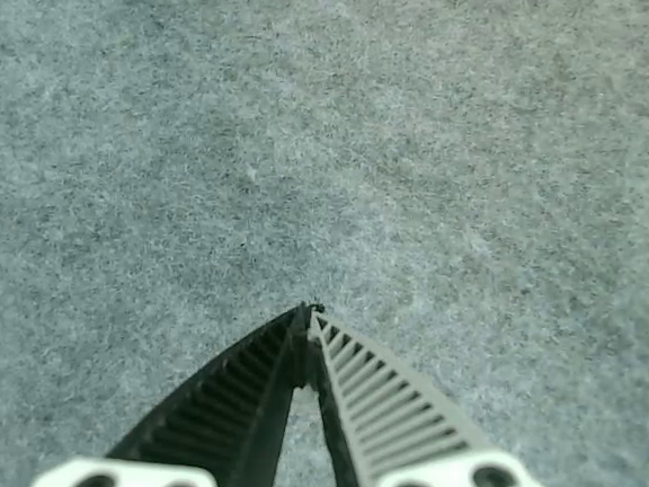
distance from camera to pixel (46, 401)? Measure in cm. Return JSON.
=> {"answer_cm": 17.0}
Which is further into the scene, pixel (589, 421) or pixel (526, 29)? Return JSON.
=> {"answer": "pixel (526, 29)"}
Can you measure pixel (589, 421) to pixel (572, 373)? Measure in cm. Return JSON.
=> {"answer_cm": 1.6}
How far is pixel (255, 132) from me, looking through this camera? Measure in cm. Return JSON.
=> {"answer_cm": 20.0}
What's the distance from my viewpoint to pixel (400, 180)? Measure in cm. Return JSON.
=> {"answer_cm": 19.4}
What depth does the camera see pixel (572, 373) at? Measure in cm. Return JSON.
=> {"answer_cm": 17.5}
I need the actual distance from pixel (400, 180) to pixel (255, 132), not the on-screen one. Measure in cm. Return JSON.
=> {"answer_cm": 6.0}
